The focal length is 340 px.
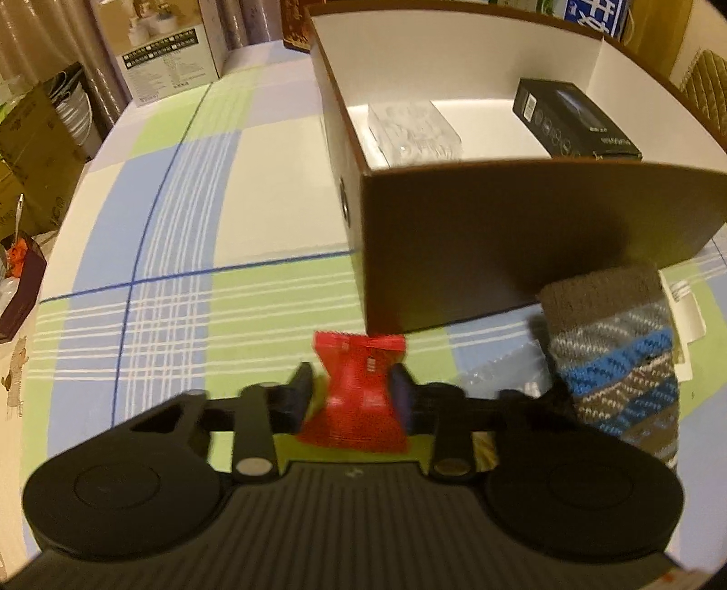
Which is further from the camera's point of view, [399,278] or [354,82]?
[354,82]

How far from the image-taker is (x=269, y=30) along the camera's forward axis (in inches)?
38.05

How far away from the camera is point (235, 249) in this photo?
0.23 metres

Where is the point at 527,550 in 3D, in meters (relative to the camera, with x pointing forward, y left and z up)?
(0.036, -0.027, -0.041)

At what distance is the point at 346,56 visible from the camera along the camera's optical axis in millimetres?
254

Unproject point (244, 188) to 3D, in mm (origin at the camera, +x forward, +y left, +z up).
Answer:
(256, 90, 82)

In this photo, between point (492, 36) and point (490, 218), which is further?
point (492, 36)

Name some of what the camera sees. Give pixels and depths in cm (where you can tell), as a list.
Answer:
- striped knit sock (622, 353): 12.8 cm
- black carton (575, 120): 22.9 cm
- brown cardboard box (499, 236): 12.1 cm
- red candy wrapper (357, 390): 14.1 cm
- clear plastic pack (414, 131)

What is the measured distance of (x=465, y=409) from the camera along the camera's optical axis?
0.280ft

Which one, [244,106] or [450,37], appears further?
[244,106]

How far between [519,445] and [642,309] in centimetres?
14.1

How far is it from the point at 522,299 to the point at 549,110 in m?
0.20

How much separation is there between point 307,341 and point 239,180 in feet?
0.51

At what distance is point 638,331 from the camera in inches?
5.16

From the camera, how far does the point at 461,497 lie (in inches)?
2.02

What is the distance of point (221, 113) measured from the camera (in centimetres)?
32.1

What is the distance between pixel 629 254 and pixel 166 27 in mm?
518

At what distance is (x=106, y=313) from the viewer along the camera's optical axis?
0.671 feet
